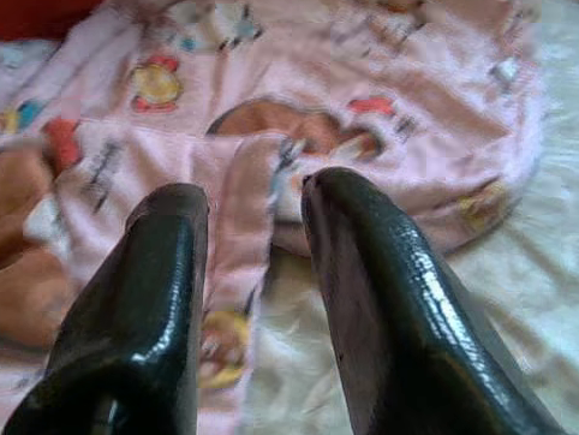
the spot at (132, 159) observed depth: 436 millimeters
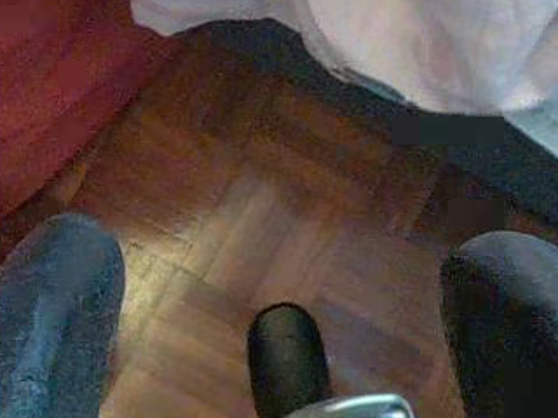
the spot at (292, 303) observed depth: 664 millimeters
